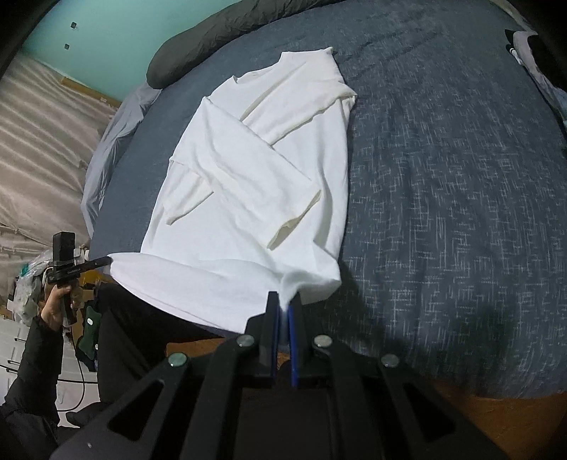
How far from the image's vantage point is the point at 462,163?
6.74 inches

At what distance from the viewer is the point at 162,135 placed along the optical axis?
65.0cm

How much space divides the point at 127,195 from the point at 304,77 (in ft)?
2.307

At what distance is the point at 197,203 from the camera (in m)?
0.388

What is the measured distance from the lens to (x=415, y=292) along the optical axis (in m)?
0.171

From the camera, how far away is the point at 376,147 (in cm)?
23.9

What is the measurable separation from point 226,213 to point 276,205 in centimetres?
9.6

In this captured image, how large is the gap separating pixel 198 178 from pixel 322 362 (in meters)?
0.432

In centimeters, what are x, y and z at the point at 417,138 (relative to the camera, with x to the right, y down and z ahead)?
(16.7, -13.0, 21.1)

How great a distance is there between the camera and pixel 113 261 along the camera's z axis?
0.314 m

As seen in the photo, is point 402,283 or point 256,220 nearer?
point 402,283

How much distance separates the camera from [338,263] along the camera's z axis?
8.78 inches

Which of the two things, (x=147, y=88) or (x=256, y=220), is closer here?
(x=256, y=220)

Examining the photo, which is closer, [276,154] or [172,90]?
[276,154]

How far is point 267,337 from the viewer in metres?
0.084

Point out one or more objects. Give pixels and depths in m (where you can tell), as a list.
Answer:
- white T-shirt (255, 176): 0.319 m
- dark grey pillow (198, 46)

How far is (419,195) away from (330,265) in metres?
0.122

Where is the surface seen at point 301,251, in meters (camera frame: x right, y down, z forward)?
(0.020, 0.009, 0.242)
